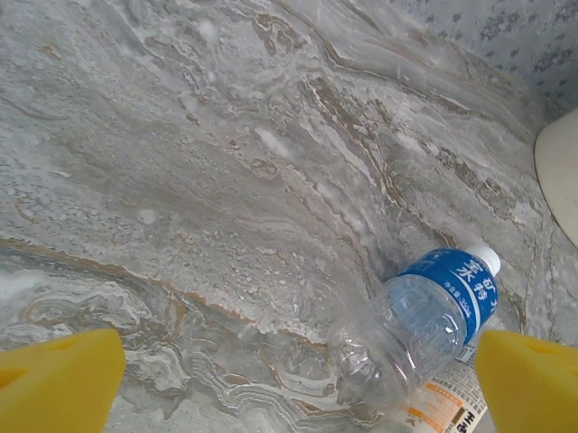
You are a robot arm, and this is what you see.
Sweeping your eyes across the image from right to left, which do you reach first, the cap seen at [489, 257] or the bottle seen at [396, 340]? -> the cap
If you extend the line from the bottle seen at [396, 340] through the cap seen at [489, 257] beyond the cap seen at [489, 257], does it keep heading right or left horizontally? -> right
